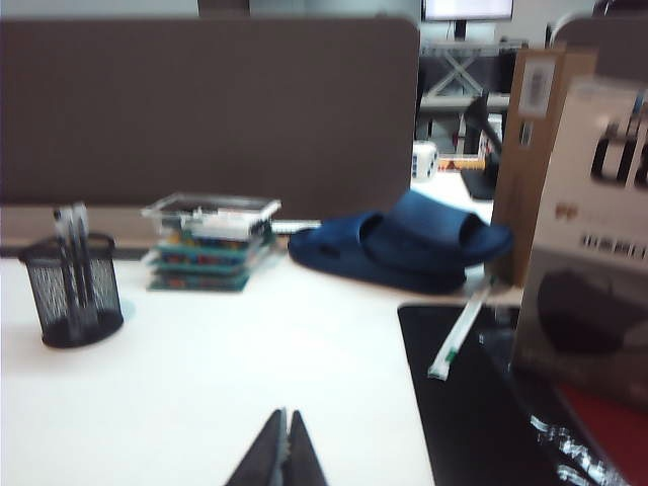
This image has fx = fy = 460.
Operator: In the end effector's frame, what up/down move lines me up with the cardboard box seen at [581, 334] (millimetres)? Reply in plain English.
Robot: It's 197mm down in the gripper's frame.
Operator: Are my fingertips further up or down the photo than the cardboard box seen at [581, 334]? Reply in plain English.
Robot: In the photo, the fingertips appear further down.
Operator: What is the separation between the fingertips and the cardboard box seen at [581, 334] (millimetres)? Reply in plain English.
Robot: Something like 383mm.
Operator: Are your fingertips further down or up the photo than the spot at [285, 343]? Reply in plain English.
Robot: The fingertips are further down in the photo.
